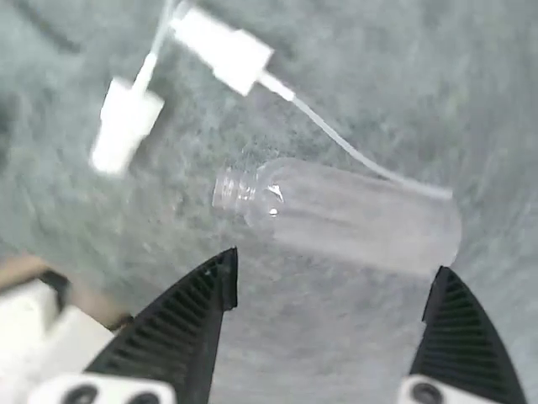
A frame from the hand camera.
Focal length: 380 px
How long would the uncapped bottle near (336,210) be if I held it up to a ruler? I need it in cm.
14.1 cm

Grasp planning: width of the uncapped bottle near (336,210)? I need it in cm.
5.0 cm

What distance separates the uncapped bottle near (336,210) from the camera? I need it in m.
0.205 m

